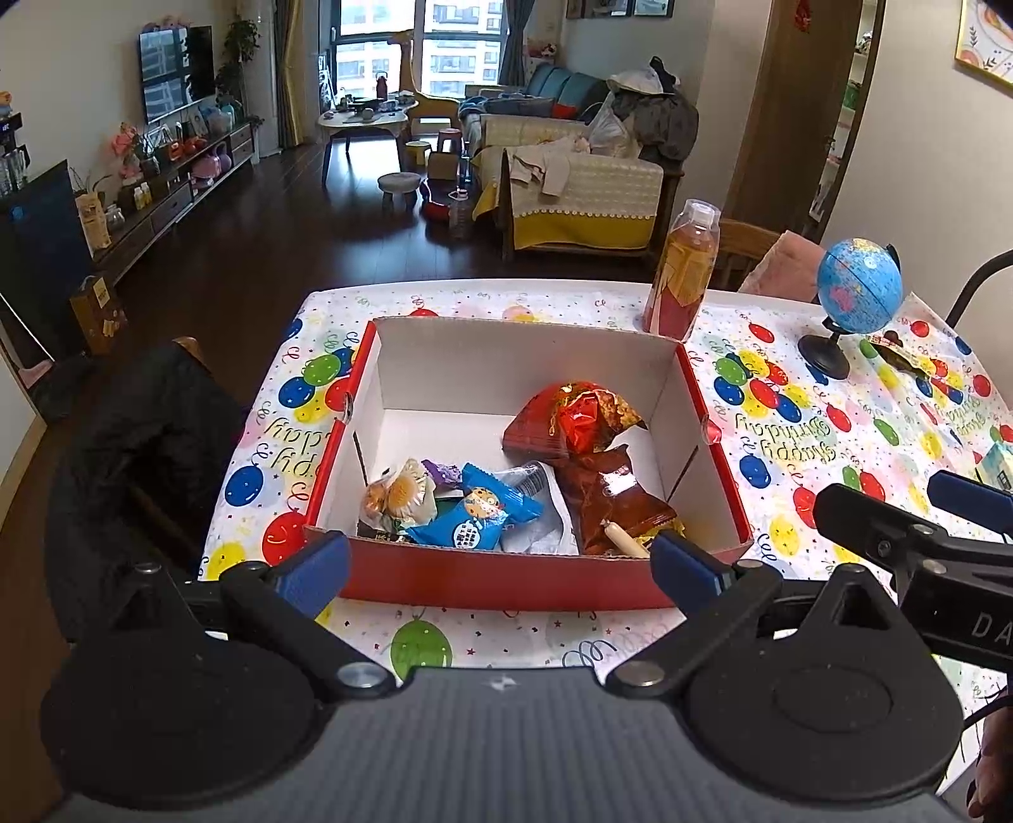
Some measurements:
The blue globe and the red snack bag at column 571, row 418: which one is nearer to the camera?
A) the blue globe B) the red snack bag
B) the red snack bag

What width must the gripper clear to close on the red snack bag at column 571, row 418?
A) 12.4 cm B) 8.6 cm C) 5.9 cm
C) 5.9 cm

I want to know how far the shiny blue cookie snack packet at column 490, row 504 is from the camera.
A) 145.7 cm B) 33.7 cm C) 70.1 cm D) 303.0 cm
B) 33.7 cm

